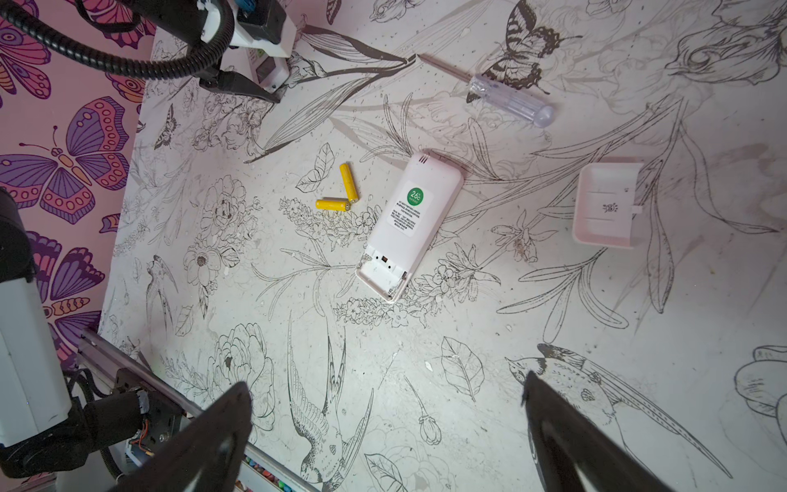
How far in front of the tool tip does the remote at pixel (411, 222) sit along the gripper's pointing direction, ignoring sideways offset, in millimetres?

168 mm ahead.

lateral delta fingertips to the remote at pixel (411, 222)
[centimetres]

Estimate: 2.5 cm right.

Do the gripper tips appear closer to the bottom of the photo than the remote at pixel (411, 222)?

Yes.

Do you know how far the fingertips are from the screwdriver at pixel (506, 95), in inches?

It measures 9.2 in.

